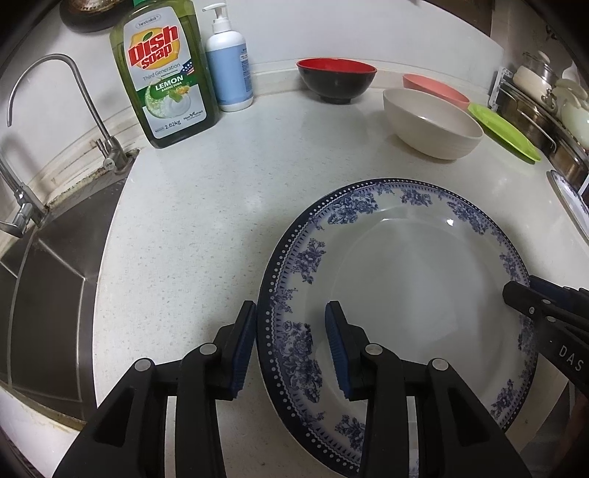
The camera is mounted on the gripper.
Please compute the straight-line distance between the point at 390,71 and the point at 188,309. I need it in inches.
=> 19.2in
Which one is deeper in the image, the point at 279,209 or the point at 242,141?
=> the point at 242,141
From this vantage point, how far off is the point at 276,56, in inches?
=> 10.5in
